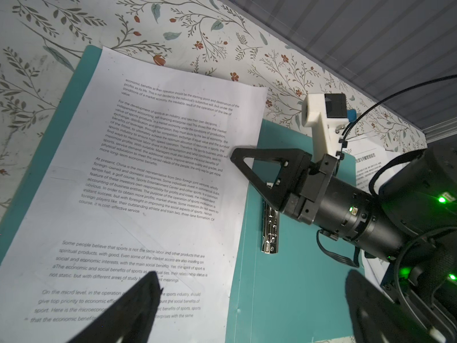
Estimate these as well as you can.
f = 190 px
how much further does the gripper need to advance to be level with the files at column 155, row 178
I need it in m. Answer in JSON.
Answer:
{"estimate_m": 0.144}
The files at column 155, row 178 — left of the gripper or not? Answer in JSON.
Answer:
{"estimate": true}
